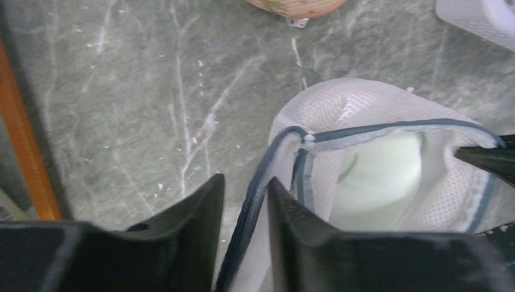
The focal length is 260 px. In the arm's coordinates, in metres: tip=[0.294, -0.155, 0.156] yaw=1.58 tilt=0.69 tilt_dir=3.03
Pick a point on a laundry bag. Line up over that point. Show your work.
Laundry bag: pixel (367, 190)
Spot straight below the gripper: (239, 136)
Offset right in the picture: about 0.119 m
Offset up in the picture: about -0.040 m
Picture right, in the arm's axes = (cos(yaw), sin(yaw)) = (cos(1.58), sin(1.58)) = (-0.009, 1.000)
Picture up, in the arm's axes = (-sin(yaw), cos(yaw)) = (-1.000, -0.009)
Move = offset right * picture right + offset up * picture up = 0.119 * (-0.009, 1.000) + (-0.040) * (-1.000, -0.009) = (0.039, 0.119) m
New position = tip + move = (0.294, -0.155) + (0.039, 0.119) = (0.333, -0.036) m
Distance to move = sqrt(0.039^2 + 0.119^2) = 0.125 m
Lined up before moving (within 0.02 m)? 0.125 >= 0.02, so no
